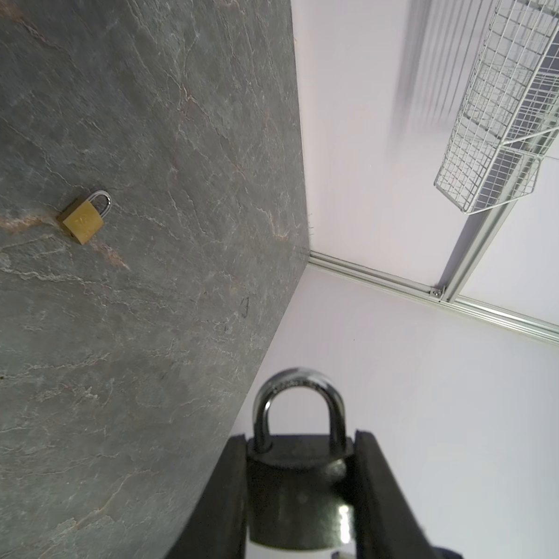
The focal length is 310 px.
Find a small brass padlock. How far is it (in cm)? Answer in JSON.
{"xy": [81, 218], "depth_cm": 23.6}
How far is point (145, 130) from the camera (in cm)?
27.7
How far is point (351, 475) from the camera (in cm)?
7.6
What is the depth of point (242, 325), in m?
0.590
